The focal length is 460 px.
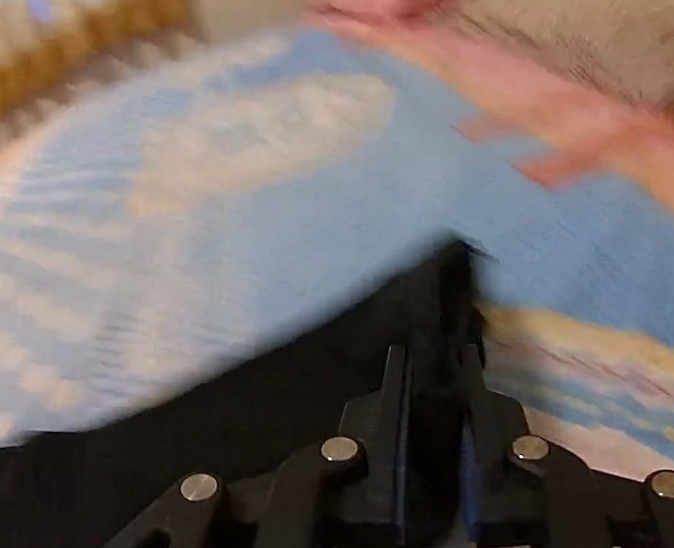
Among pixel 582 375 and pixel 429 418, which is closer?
pixel 429 418

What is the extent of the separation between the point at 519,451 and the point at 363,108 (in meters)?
0.513

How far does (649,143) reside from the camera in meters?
0.282

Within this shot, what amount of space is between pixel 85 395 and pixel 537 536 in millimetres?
308

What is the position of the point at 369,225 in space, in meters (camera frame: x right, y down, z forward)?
(0.023, -0.034, 0.321)

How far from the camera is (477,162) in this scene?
1.120 ft

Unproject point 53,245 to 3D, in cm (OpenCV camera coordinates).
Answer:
(-35.0, -2.6, 48.3)

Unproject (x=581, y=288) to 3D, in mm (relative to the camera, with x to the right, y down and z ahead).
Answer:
(112, 8, 190)

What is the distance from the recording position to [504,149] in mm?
347

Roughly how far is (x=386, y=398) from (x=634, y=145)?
0.311 m

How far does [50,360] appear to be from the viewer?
32.4 cm

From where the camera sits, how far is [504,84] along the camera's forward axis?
486 mm

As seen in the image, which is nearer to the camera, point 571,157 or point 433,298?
point 433,298

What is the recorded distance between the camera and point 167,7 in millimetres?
1831

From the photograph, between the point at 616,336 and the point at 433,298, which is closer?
the point at 616,336

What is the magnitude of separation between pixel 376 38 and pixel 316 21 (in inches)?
17.96

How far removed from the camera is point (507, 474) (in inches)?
2.84

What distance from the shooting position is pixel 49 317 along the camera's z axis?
1.226 ft

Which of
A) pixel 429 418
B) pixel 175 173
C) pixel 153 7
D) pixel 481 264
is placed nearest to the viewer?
pixel 429 418

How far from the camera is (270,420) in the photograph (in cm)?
18.2

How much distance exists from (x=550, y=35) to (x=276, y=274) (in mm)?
475

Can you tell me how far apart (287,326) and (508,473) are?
202 mm

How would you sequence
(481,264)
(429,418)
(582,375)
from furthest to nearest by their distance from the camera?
1. (481,264)
2. (582,375)
3. (429,418)
